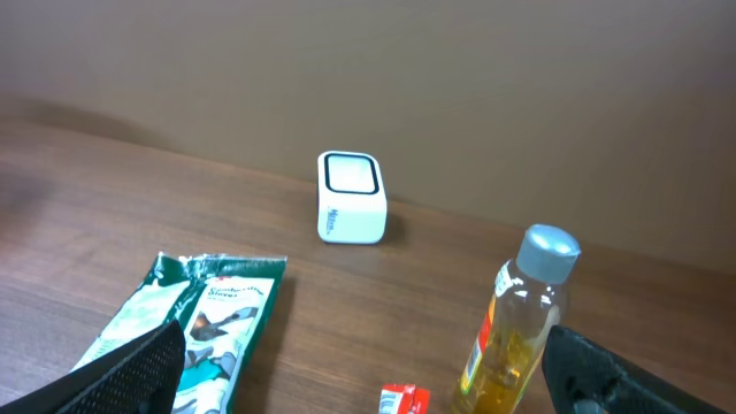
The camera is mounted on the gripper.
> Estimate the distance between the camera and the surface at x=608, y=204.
About 56.2 centimeters
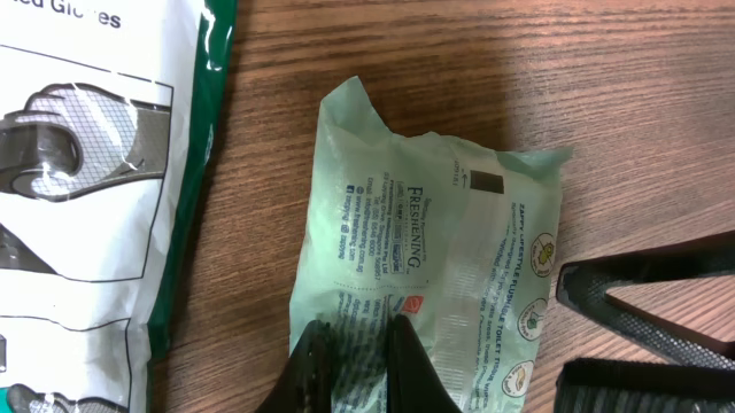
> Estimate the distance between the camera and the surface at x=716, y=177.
About 18.0 centimeters
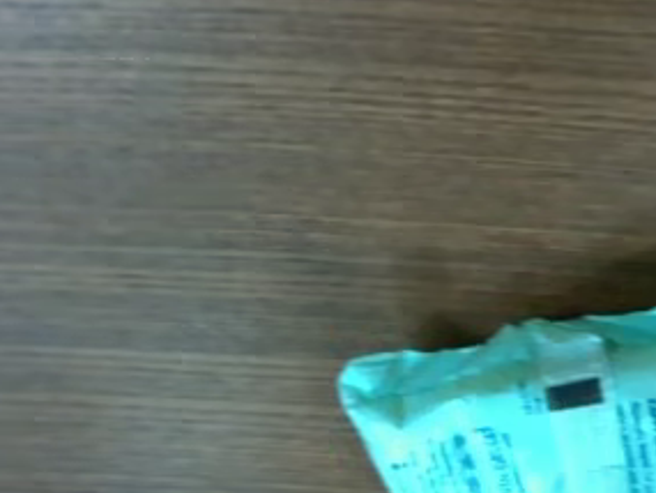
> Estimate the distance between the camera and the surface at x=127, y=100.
About 15.7 centimeters
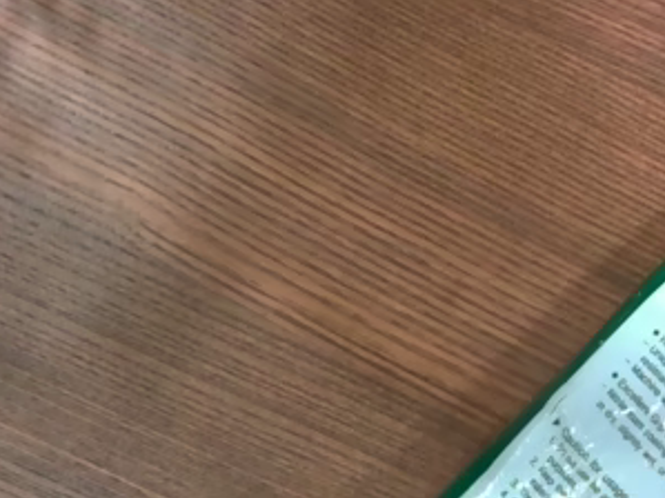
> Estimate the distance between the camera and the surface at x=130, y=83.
About 19.9 centimeters
